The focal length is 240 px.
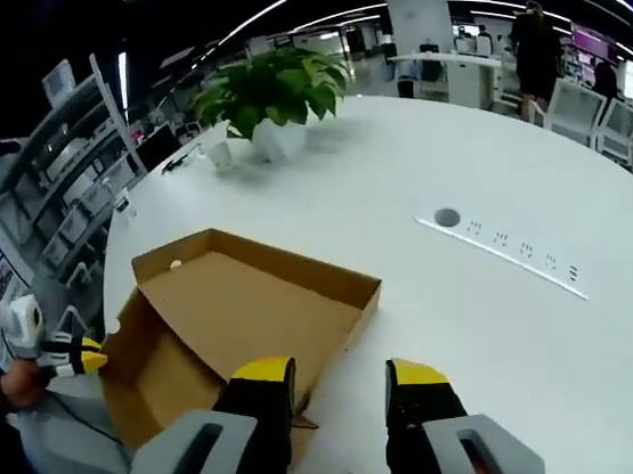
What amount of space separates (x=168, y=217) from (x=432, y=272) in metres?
0.677

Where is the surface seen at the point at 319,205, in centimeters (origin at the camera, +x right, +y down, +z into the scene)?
(0.6, -5.4, 41.7)

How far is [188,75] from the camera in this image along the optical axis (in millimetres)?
4411

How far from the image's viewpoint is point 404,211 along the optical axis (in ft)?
1.146

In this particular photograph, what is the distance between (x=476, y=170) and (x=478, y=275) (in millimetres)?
246

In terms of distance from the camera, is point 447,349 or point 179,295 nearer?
point 447,349

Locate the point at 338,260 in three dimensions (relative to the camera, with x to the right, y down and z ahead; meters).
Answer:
(0.029, 0.031, 0.320)

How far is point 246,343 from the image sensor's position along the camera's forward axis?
0.196 m

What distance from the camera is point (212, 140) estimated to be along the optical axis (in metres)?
1.106

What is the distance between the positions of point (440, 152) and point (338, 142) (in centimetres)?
26.0

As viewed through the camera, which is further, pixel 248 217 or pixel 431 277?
pixel 248 217

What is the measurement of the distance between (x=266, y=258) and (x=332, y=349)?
15.9cm

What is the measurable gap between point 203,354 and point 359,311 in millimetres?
162

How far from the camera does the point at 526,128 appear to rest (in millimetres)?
456

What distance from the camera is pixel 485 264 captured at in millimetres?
244

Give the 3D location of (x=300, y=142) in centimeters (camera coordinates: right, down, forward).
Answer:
(-4.5, -24.9, 60.6)

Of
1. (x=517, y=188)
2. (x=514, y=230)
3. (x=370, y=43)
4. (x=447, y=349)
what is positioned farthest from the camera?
(x=370, y=43)

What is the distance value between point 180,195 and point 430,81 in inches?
167.28

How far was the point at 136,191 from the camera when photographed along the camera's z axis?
104.7cm

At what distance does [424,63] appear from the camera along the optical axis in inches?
117.52

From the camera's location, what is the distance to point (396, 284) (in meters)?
0.268

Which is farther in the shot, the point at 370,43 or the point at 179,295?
the point at 370,43

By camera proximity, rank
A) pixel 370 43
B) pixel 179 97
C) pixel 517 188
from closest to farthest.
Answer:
pixel 517 188, pixel 370 43, pixel 179 97
